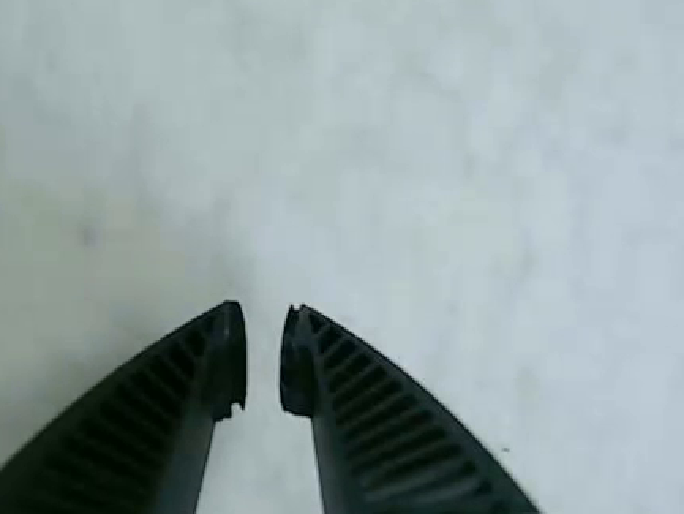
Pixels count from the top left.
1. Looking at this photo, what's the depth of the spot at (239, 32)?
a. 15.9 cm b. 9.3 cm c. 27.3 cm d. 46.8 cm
a
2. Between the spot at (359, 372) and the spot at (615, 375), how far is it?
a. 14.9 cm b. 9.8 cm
b
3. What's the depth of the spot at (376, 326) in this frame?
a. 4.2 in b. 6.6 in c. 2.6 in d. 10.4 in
b
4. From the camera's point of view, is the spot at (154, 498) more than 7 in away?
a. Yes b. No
b
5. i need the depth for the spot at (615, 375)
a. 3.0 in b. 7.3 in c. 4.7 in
b
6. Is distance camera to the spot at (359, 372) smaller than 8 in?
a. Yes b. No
a
